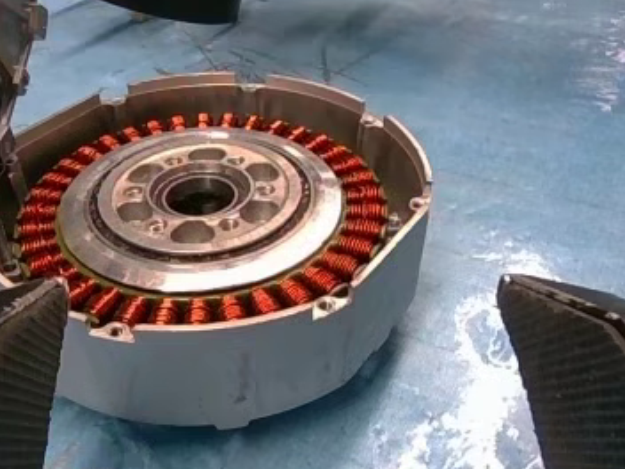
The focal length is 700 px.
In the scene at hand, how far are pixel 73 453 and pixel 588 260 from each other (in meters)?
0.12

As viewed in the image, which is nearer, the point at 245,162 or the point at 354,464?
the point at 354,464

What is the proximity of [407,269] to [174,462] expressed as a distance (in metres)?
0.06

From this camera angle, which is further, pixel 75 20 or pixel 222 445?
pixel 75 20

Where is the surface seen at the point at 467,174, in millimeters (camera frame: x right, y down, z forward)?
(42, -16, 199)

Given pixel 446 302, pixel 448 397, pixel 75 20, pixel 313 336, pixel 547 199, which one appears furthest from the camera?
pixel 75 20

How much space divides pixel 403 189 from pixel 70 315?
0.249 feet

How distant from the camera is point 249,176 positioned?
0.15 metres

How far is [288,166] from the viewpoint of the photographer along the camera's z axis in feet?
0.50

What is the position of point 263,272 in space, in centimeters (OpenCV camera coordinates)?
(-0.9, 0.7, 12.6)

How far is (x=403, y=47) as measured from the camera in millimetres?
268

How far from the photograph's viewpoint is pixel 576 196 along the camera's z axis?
0.19 metres

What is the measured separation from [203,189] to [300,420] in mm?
54

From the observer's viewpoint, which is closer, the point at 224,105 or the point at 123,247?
the point at 123,247

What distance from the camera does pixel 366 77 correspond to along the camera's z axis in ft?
0.81

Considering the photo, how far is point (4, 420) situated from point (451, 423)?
84 mm

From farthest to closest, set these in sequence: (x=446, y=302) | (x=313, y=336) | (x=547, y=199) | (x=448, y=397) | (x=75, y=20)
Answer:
(x=75, y=20) > (x=547, y=199) > (x=446, y=302) > (x=448, y=397) > (x=313, y=336)

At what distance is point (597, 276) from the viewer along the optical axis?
0.17 meters

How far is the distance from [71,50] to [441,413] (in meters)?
0.20

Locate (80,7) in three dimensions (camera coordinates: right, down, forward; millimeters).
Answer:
(-101, -100, 296)

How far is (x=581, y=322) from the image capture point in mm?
88

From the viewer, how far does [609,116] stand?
231 millimetres

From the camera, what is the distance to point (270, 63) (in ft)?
0.83
